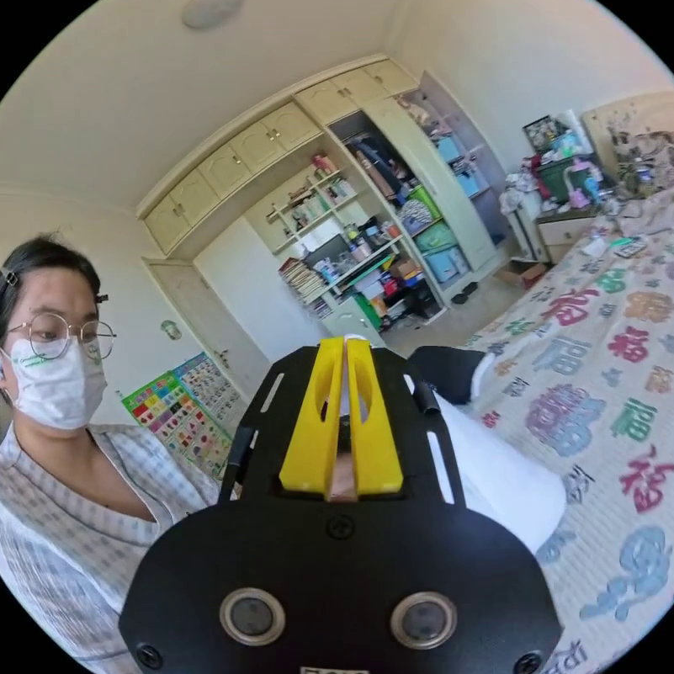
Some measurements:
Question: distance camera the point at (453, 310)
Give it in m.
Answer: 2.625 m

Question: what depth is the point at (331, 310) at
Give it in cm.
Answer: 287.1 cm

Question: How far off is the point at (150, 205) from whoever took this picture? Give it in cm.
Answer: 239.3 cm

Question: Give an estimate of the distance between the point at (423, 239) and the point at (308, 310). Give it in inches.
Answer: 67.4 in

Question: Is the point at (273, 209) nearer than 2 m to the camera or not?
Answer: No

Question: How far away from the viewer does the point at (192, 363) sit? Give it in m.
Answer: 2.084 m

